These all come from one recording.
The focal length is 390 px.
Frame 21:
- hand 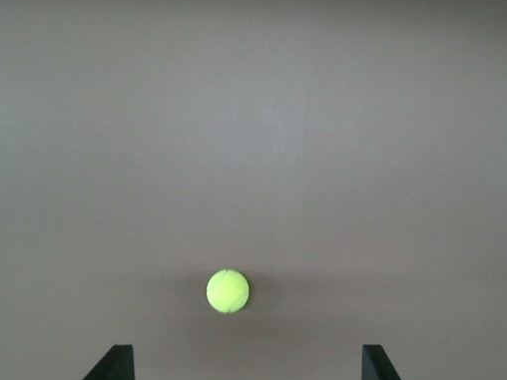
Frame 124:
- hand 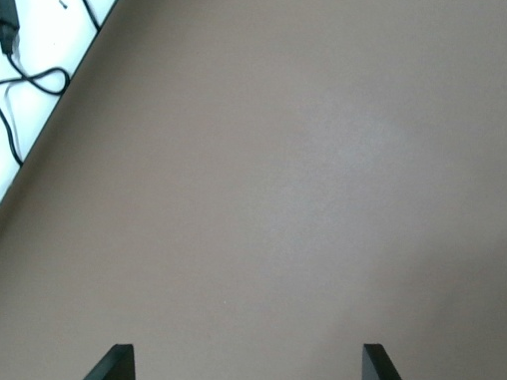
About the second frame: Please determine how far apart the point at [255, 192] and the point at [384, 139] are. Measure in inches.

approximately 5.9 inches

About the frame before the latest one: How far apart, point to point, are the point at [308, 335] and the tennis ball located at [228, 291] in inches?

approximately 6.4 inches

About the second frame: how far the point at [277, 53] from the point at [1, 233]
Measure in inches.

approximately 17.8 inches

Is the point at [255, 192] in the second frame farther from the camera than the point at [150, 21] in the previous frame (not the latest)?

no

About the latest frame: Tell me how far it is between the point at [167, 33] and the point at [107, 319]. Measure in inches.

approximately 14.5 inches

